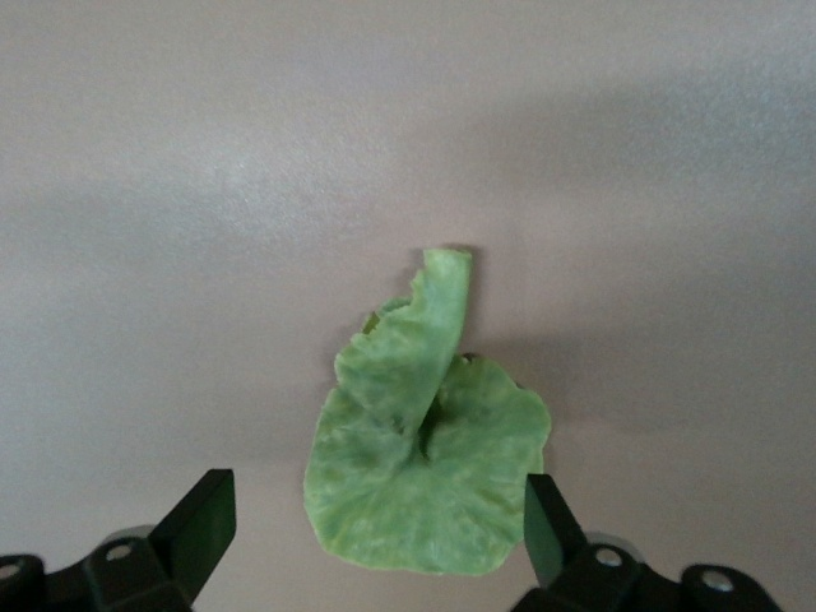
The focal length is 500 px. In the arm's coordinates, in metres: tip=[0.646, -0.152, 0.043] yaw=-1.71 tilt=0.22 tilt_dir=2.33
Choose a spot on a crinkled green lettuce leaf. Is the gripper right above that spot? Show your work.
Crinkled green lettuce leaf: pixel (429, 439)
Going straight down, the gripper lands at: (400, 436)
Gap right in the picture ≈ 0.012 m
Gap up in the picture ≈ -0.003 m
Picture right, in the arm's axes = (cos(yaw), sin(yaw)) = (cos(-1.71), sin(-1.71)) = (-0.139, -0.990)
Picture up, in the arm's axes = (-sin(yaw), cos(yaw)) = (0.990, -0.139)
Move = gap right · picture right + gap up · picture up = 0.012 · (-0.139, -0.990) + (-0.003) · (0.990, -0.139) = (-0.005, -0.011) m
New position = tip + move = (0.646, -0.152) + (-0.005, -0.011) = (0.641, -0.163) m
Distance to move = √((-0.005)² + (-0.011)²) = 0.012 m
Lined up (within 0.02 m)? 0.012 < 0.02, so yes
